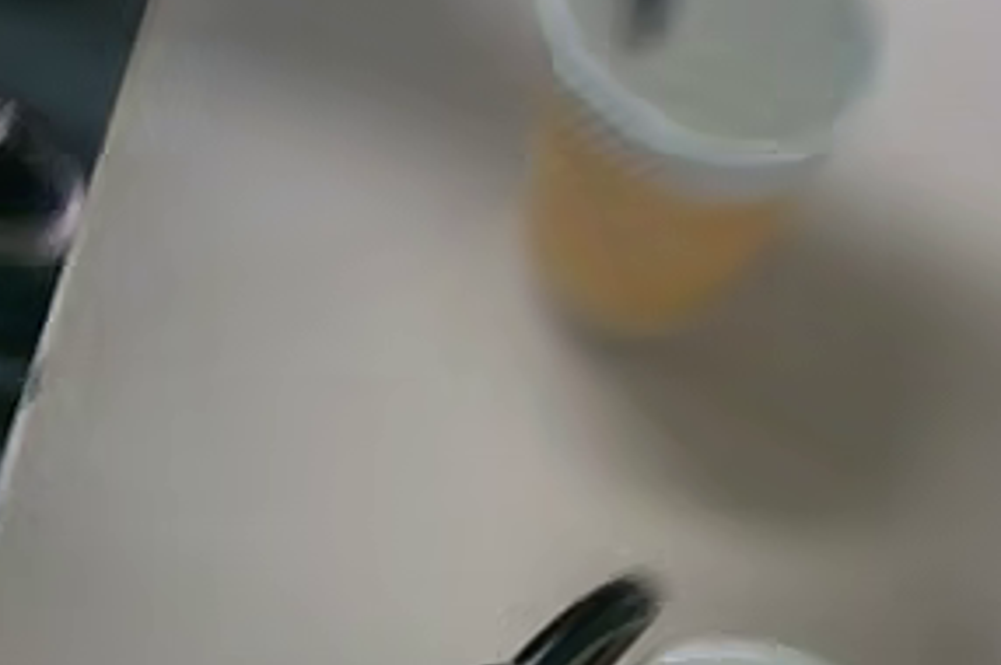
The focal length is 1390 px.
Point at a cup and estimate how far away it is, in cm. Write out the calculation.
Location: (771, 12)
Edges: (545, 106), (842, 121)
Apparent size = √((842 - 545)² + (121 - 106)²) = 297 px
Actual size ≈ 6.3 cm
Distance = focal length × actual size / apparent size = 1390 × 6.3 / 297 = 29.5 cm
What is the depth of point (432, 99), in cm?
35.7
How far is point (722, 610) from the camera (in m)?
0.33
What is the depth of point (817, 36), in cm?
30.5
